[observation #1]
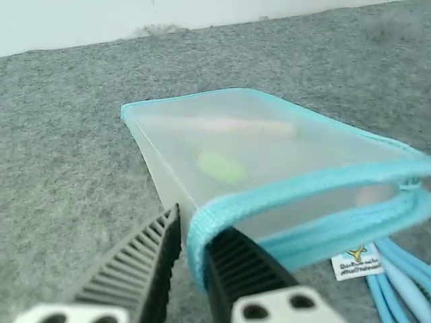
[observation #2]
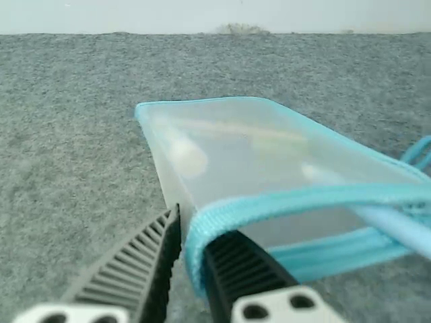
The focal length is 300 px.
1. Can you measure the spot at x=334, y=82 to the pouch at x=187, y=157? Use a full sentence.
Between the spot at x=334, y=82 and the pouch at x=187, y=157, the distance is 7.8 inches.
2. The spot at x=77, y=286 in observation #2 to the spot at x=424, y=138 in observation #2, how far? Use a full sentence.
The distance of the spot at x=77, y=286 in observation #2 from the spot at x=424, y=138 in observation #2 is about 10.9 inches.
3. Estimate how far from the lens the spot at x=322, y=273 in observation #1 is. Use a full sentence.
From the lens, the spot at x=322, y=273 in observation #1 is about 7.0 inches away.
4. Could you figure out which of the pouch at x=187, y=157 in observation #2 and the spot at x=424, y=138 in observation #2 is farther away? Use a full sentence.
Checking the pouch at x=187, y=157 in observation #2 against the spot at x=424, y=138 in observation #2, the farther from the camera turns out to be the spot at x=424, y=138 in observation #2.
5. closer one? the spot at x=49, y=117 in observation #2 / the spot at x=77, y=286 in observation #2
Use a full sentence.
Between the spot at x=49, y=117 in observation #2 and the spot at x=77, y=286 in observation #2, the one that comes first in depth is the spot at x=77, y=286 in observation #2.
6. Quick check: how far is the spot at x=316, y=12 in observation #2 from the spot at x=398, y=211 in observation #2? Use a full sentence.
The direct distance between the spot at x=316, y=12 in observation #2 and the spot at x=398, y=211 in observation #2 works out to 12.8 inches.
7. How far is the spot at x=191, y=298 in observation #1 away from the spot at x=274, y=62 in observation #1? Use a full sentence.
Going straight from the spot at x=191, y=298 in observation #1 to the spot at x=274, y=62 in observation #1 covers 9.3 inches.
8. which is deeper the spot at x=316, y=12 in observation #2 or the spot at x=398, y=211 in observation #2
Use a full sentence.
Seen from the camera, of the spot at x=316, y=12 in observation #2 and the spot at x=398, y=211 in observation #2 the further one is the spot at x=316, y=12 in observation #2.
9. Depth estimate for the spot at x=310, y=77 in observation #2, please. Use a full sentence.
Seen from the camera, the spot at x=310, y=77 in observation #2 lies at a depth of 12.1 inches.
